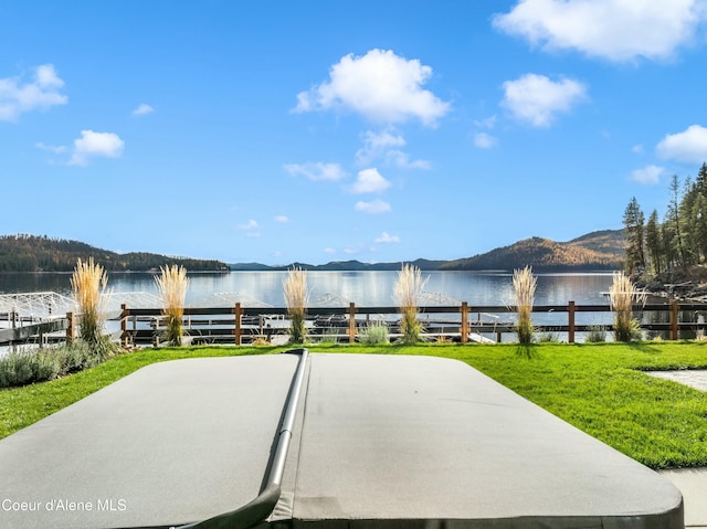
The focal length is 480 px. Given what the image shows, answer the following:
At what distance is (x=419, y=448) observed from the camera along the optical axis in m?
1.33

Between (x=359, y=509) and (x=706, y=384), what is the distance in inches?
258

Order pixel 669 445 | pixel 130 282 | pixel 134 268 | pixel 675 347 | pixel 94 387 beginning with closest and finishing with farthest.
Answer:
pixel 669 445 → pixel 94 387 → pixel 675 347 → pixel 134 268 → pixel 130 282

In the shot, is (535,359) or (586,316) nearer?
(535,359)

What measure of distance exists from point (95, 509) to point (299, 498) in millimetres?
454

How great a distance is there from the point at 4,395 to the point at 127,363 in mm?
1718

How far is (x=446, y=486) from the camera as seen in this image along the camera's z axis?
1.13 metres

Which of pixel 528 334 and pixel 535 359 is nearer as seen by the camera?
pixel 535 359

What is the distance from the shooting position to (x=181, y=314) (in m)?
8.91

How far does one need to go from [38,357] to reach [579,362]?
7674 millimetres

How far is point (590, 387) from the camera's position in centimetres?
555

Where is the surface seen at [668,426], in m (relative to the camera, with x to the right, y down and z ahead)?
(2.71, 1.40, 4.15)

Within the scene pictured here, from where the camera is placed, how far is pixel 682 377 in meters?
6.41

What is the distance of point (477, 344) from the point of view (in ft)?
29.9

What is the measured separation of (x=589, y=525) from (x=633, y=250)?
7072 centimetres

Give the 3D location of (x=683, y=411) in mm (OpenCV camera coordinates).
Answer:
(3172, 1413, 4641)

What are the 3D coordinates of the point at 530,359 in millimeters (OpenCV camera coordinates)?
(2739, 1468, 7453)

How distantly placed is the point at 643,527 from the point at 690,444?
3316mm

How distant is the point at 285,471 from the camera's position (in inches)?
45.3

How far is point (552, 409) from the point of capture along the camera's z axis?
4.61 meters

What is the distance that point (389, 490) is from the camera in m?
1.11

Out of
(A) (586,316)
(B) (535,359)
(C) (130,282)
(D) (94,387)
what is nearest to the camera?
(D) (94,387)

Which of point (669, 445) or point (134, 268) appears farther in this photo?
point (134, 268)
